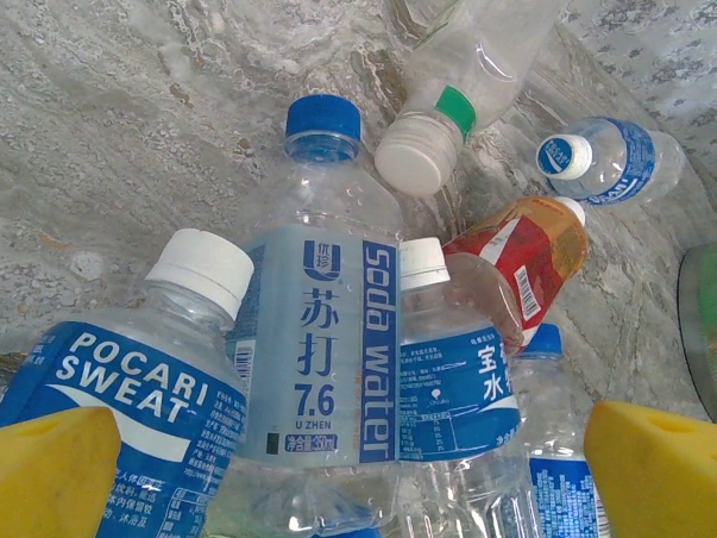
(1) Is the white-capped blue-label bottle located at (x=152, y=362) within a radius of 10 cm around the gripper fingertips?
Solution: Yes
